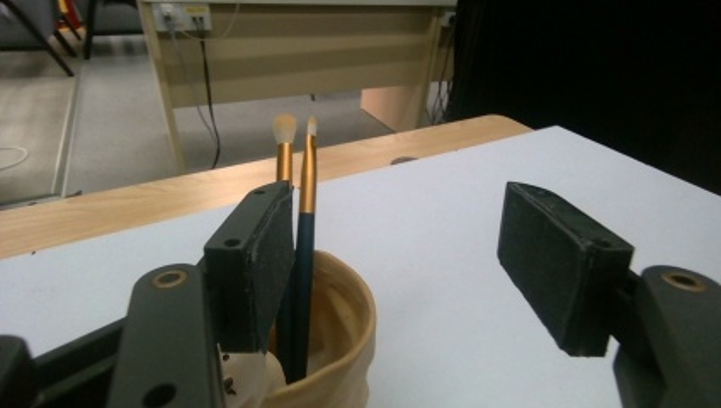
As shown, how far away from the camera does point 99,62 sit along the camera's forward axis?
2850 mm

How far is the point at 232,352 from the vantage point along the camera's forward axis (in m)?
0.076

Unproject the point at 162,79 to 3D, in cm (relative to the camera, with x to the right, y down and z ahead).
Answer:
(-69.7, -44.1, 129.5)

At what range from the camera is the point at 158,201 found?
34.4 centimetres

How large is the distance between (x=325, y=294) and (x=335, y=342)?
2.3cm

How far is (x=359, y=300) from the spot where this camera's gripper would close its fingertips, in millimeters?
58

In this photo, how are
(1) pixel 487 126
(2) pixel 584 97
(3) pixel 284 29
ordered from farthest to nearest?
(3) pixel 284 29 > (2) pixel 584 97 > (1) pixel 487 126

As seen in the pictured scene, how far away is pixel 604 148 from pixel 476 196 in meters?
0.238

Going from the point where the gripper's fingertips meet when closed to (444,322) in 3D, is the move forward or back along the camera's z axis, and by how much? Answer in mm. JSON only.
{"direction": "forward", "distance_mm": 122}

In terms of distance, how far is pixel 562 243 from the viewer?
0.077 metres

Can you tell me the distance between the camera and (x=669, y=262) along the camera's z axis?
0.298 meters

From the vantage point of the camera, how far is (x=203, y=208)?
34.2 cm

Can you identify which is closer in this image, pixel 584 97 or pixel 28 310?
pixel 28 310

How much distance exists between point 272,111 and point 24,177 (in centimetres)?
120.6

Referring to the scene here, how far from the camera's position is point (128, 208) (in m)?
0.333

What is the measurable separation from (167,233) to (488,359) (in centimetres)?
24.1

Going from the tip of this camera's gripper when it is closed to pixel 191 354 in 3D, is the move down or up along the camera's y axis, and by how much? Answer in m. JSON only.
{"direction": "down", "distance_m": 0.019}

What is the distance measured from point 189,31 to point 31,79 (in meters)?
2.043

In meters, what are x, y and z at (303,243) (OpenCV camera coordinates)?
(-0.023, 0.016, 0.151)

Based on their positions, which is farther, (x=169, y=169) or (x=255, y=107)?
(x=255, y=107)

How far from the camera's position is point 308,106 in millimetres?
2337

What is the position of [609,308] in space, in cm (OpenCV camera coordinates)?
(4.9, 2.0, 7.1)

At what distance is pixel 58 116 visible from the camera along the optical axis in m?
2.014

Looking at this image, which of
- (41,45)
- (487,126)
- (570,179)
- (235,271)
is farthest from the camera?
(41,45)

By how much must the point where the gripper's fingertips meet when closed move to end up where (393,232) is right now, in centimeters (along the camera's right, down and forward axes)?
(1.8, 2.1, 19.3)

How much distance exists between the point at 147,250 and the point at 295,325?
0.611ft

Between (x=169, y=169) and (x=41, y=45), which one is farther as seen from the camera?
(x=41, y=45)
